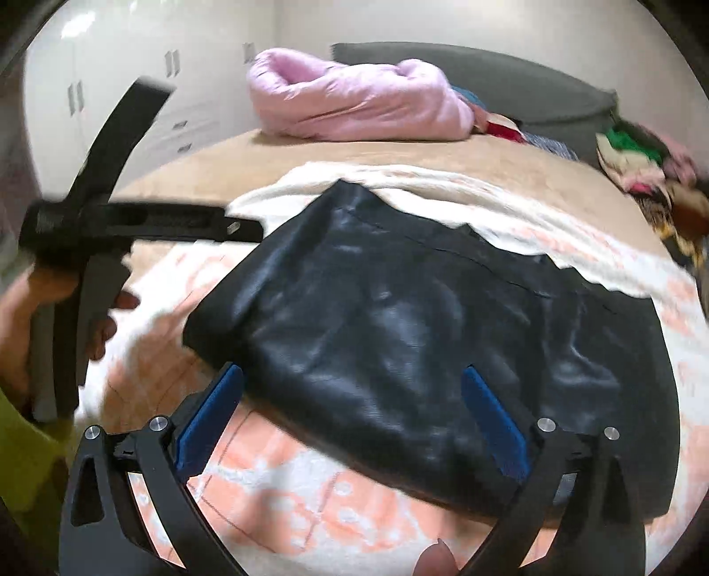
Prompt: Is the point at x=386, y=313 more than 8 cm from where the picture was taken? Write 1 for yes and 0 for no.
Response: 1

Prompt: Please verify whether the lens is less than 7 cm from the point at x=553, y=410. Write 1 for yes and 0 for no.
Response: 0

Prompt: is the point at x=422, y=514 more distant from the lens than the point at x=535, y=385
Write 1 for yes and 0 for no.
Response: 0

Prompt: How much more depth does the point at x=486, y=246 have than the point at x=251, y=347?
Response: 9.5 cm

Prompt: Using depth, how far is the point at x=553, y=410 from the point at x=386, y=313?
Response: 14.9 cm

Prompt: Taking depth into account, what's the distance between the point at x=134, y=283 and the point at x=486, y=246?
Response: 45.3 cm

Prompt: How far does the point at x=134, y=283 lie from the point of view of this shot?
Response: 29.1 cm

